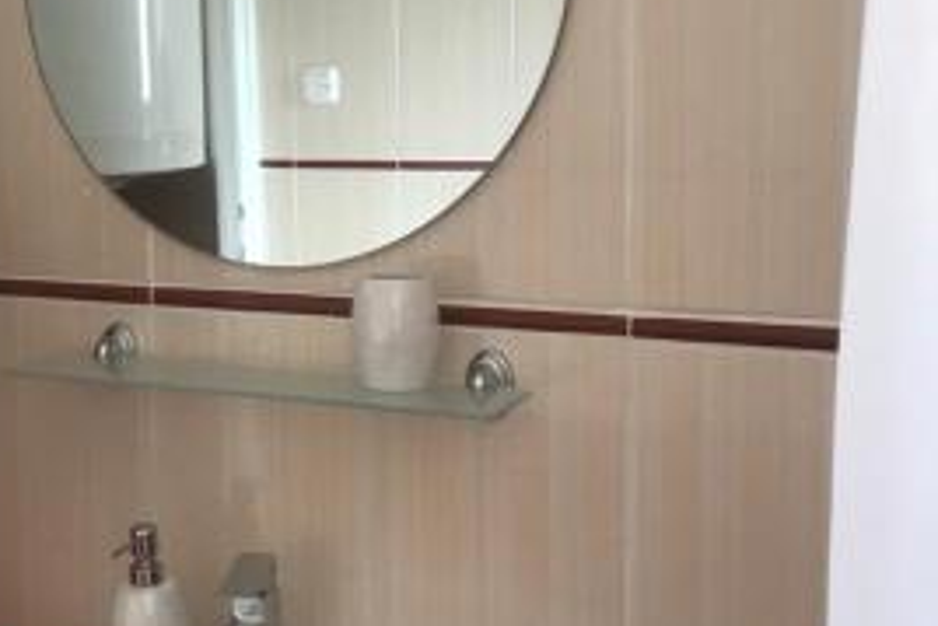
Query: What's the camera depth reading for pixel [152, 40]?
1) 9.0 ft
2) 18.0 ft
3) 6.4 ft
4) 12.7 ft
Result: 3
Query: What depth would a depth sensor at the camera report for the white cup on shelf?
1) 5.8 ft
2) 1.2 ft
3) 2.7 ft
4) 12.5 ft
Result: 1
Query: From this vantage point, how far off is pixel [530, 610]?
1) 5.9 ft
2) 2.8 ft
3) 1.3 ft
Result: 1
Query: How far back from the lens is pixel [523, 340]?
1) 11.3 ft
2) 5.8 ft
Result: 2
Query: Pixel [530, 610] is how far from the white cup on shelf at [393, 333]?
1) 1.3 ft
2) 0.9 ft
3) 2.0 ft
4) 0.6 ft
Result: 2
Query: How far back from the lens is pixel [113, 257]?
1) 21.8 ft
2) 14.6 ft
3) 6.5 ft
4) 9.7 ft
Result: 3
